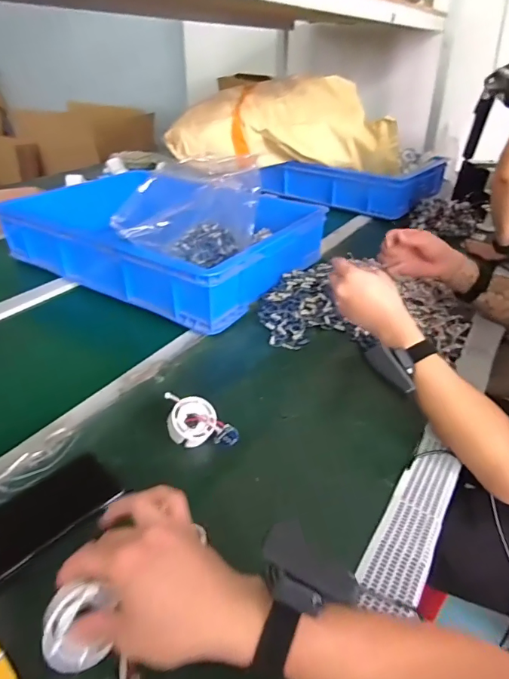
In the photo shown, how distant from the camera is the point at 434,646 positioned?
31.8 centimetres

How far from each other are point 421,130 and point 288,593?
180.1 centimetres

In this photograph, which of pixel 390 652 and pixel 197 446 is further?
pixel 197 446

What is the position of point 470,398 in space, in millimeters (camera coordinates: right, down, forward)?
(254, 69, 508)

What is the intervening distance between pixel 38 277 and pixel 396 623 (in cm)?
95.3

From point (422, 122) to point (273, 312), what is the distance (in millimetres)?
1325

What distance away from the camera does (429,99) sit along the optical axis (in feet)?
5.106

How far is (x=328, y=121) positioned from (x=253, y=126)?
21.3 centimetres

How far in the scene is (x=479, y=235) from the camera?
1.174 metres

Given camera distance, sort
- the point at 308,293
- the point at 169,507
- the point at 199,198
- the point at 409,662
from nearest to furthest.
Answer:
the point at 409,662 → the point at 169,507 → the point at 199,198 → the point at 308,293

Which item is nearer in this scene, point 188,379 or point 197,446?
point 197,446

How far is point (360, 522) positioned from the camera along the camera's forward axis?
0.521 m

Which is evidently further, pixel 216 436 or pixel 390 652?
pixel 216 436

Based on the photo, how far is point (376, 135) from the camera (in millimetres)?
1169

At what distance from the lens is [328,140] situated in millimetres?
1194

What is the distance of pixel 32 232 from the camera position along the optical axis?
87.0 centimetres

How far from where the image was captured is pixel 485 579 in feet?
1.987

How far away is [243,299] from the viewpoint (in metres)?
0.769

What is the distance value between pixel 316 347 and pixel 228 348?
5.69 inches

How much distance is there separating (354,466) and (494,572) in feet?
0.789

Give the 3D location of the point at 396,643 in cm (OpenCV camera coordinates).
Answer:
(10.1, 21.4, 32.3)

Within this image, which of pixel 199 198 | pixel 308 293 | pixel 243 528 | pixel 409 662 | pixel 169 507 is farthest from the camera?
pixel 308 293

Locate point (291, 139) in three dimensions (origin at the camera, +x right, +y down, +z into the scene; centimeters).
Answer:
(10.6, -57.4, 120.5)
